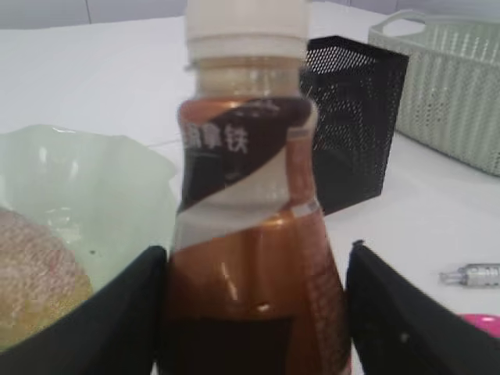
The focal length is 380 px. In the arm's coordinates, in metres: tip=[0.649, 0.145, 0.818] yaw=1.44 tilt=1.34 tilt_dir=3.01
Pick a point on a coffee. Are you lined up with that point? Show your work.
Coffee: pixel (250, 234)
Where the gripper would land if lowered straight down: (257, 276)
Gap right in the image: about -0.003 m
Gap up in the image: about -0.018 m, ignoring height (the point only appears above the landing spot because of the viewpoint)
Image right, in the arm's axes = (cos(yaw), sin(yaw)) = (cos(1.44), sin(1.44)) = (0.130, 0.991)
Image up, in the arm's axes = (-sin(yaw), cos(yaw)) = (-0.991, 0.130)
Move = gap right * image right + gap up * image up = -0.003 * (0.130, 0.991) + (-0.018) * (-0.991, 0.130) = (0.017, -0.005) m
New position = tip + move = (0.649, 0.145) + (0.017, -0.005) = (0.666, 0.140) m
Length of the move = sqrt(0.017^2 + (-0.005)^2) = 0.018 m
Lined up (within 0.02 m)? 0.018 < 0.02, so yes
